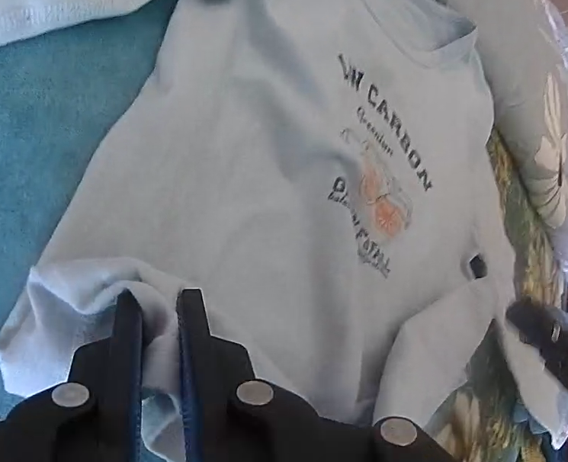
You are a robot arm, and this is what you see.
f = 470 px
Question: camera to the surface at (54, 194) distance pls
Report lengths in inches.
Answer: The camera is 4.6in from the surface at (54, 194).

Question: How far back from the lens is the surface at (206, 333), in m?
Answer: Its depth is about 0.101m.

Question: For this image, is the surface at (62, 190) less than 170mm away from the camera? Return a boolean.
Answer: true

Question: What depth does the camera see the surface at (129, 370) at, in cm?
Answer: 8.4cm or so.

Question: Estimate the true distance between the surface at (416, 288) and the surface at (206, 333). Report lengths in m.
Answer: It comes to 0.182m.

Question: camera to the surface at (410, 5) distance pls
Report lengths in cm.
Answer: Somewhere near 29.0cm.

